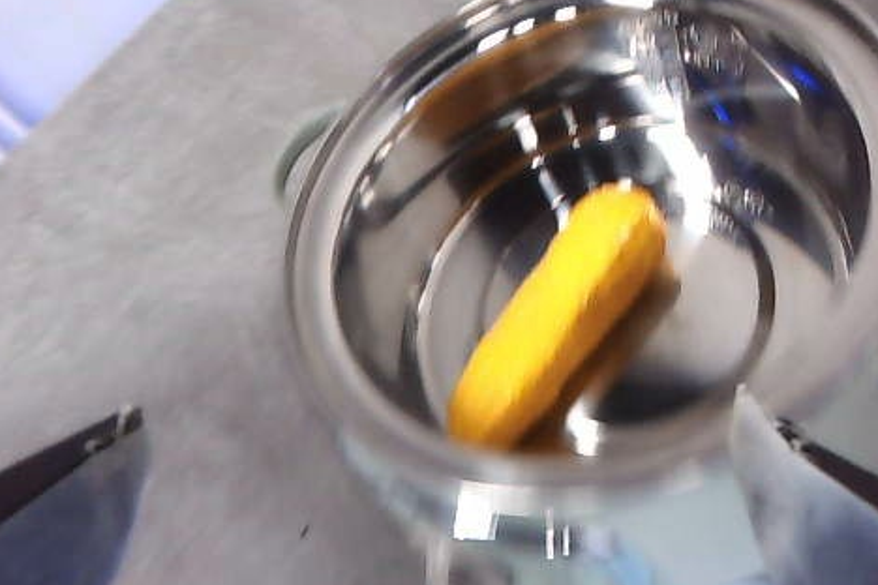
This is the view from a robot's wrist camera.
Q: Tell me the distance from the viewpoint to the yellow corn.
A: The camera is 33.9 cm from the yellow corn.
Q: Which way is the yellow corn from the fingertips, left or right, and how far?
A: 4.7 cm to the right or so.
